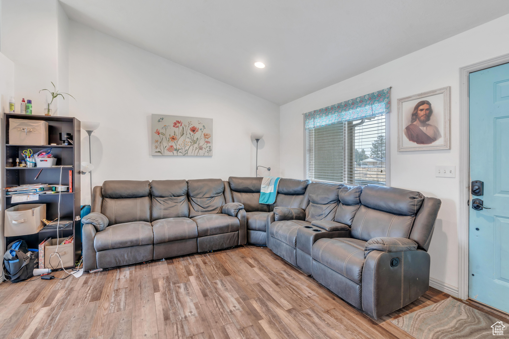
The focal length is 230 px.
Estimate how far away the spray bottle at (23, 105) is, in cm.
256.4
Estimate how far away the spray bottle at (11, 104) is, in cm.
251.4
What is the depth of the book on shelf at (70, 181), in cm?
276.0
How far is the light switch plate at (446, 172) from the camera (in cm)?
222.9
